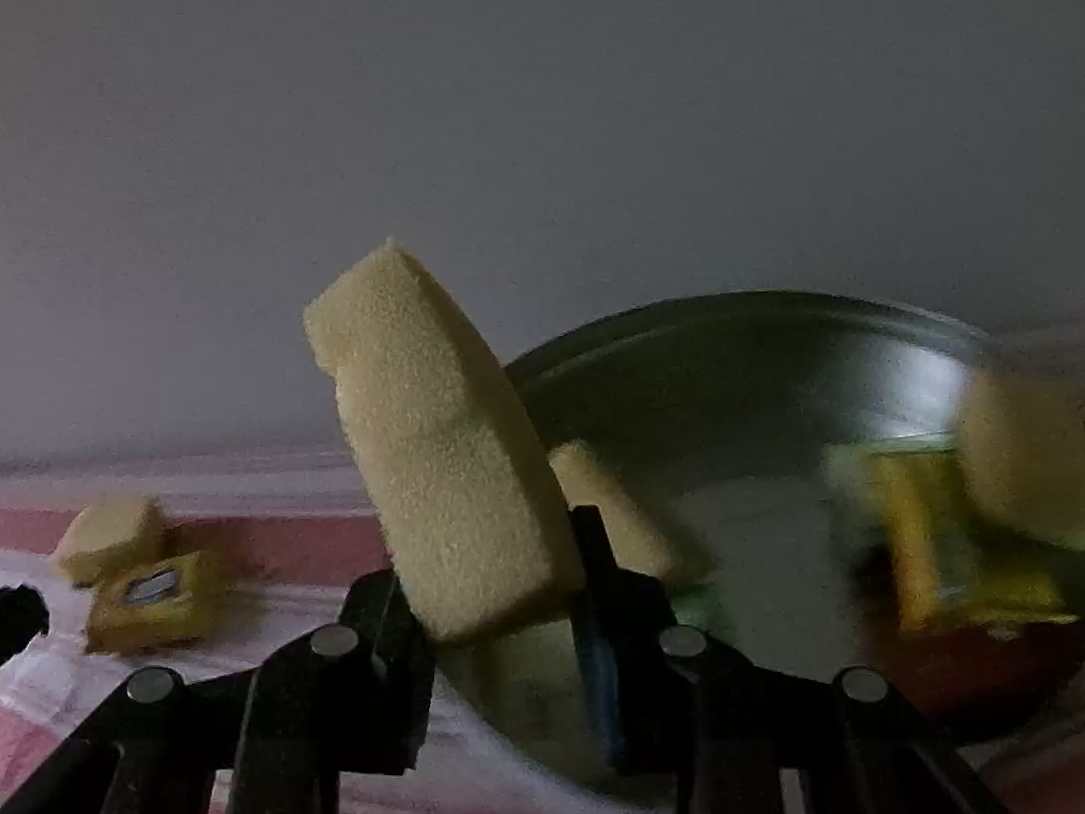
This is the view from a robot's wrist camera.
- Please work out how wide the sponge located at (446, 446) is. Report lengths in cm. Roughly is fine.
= 3
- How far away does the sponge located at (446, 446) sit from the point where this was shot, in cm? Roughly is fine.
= 9
